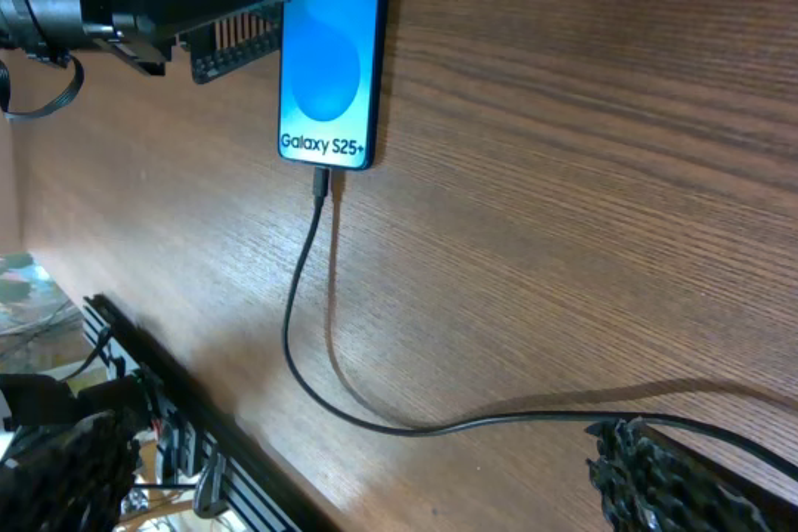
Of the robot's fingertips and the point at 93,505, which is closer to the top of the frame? the robot's fingertips
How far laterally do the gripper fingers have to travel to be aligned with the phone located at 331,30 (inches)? left by 0.7 in
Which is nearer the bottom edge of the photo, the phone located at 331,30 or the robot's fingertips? the robot's fingertips
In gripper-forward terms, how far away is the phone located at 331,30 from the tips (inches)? around 9.9 in
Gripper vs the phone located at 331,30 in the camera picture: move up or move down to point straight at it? up
